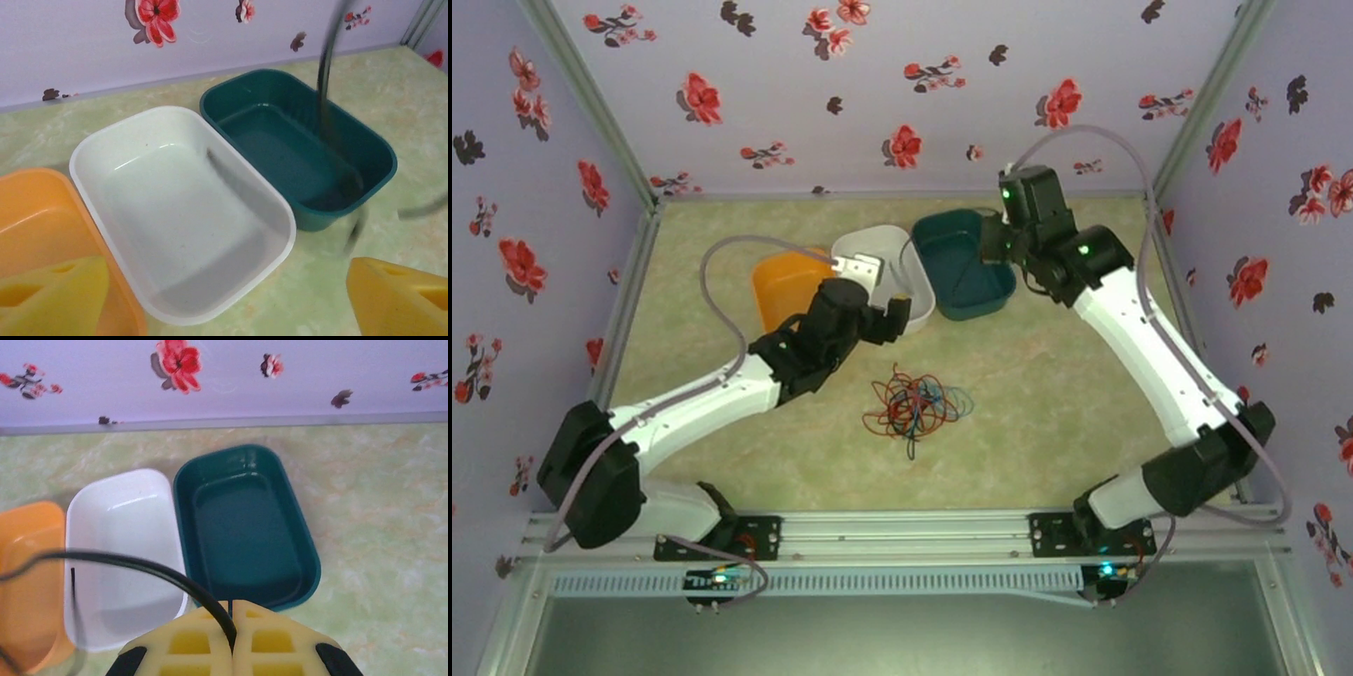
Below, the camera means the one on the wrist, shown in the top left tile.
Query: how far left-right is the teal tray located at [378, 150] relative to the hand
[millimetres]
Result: 189mm right
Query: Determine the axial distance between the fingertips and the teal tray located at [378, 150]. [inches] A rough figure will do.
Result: 10in
